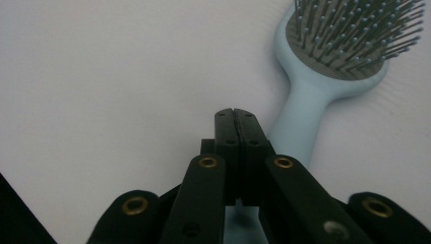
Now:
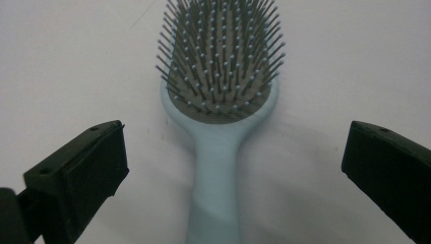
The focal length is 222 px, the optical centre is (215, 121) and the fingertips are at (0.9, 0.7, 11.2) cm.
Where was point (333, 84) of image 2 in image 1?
out of view
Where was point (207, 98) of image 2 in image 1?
[323, 48]
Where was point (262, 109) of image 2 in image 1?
[369, 79]
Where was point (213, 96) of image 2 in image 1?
[329, 49]
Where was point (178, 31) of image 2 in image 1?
out of view
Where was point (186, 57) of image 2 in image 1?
[316, 5]
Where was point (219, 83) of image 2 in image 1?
[340, 42]
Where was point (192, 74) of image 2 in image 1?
[317, 23]
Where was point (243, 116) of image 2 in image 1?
[348, 78]
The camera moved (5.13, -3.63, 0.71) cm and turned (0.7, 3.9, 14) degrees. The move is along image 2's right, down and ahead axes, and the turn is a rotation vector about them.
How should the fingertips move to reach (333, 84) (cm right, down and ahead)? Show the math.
Same point in image 1: out of view, so can't triangulate
Depth ≈ 14.7 cm
Right of the camera = (x − centre x) × depth ÷ focal length = (333 − 215) × 14.7 ÷ 222 = 7.8 cm
Down from the camera = (y − centre y) × depth ÷ focal length = (84 − 121) × 14.7 ÷ 222 = -2.4 cm
Offset = (right, down, depth) − fingertips = (7.8, -2.4, 14.7) − (0.9, 0.7, 11.2) = (6.9, -3.1, 3.5) cm
Is that point where the fingertips would close? no
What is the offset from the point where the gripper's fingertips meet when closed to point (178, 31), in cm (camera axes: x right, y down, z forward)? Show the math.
Same point in image 1: out of view, so can't triangulate
Depth ≈ 11.8 cm
Right of the camera = (x − centre x) × depth ÷ focal length = (178 − 215) × 11.8 ÷ 222 = -2.0 cm
Down from the camera = (y − centre y) × depth ÷ focal length = (31 − 121) × 11.8 ÷ 222 = -4.8 cm
Offset = (right, down, depth) − fingertips = (-2.0, -4.8, 11.8) − (0.9, 0.7, 11.2) = (-2.9, -5.5, 0.6) cm
Is that point where the fingertips would close? no
